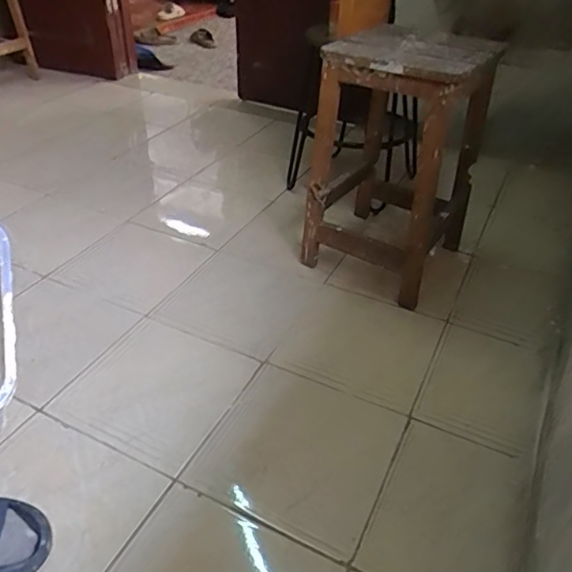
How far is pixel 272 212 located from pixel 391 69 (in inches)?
26.21

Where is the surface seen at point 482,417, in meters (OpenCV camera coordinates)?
(0.372, 0.249, 1.014)

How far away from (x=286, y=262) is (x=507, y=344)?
57.9cm

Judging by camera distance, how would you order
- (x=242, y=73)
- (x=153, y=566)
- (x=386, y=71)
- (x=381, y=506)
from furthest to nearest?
(x=242, y=73)
(x=386, y=71)
(x=381, y=506)
(x=153, y=566)

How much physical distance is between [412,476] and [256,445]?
0.901 ft

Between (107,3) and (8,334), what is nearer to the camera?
(8,334)

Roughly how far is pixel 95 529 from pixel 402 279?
2.622 feet

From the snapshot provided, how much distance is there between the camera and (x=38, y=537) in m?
0.767

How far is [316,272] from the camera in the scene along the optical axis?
1368 mm

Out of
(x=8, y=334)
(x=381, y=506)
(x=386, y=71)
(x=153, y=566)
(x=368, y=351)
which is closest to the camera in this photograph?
(x=8, y=334)

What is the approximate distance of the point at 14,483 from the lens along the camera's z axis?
0.852 meters

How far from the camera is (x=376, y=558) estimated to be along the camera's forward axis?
2.577 ft

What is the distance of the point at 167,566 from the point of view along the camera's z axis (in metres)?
0.782

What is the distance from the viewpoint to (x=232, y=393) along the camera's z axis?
1.033 meters

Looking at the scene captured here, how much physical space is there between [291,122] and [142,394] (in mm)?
1407

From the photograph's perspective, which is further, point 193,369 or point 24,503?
point 193,369

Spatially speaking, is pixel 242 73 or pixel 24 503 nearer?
pixel 24 503

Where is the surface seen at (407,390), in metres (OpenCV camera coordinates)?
(0.243, 0.210, 1.073)

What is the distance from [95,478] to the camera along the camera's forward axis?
2.870ft

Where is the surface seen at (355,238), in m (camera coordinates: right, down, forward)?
(0.170, -0.114, 1.300)

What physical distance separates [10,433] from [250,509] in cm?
44.2

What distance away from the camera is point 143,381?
104.8 cm

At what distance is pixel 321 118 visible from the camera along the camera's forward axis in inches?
45.41
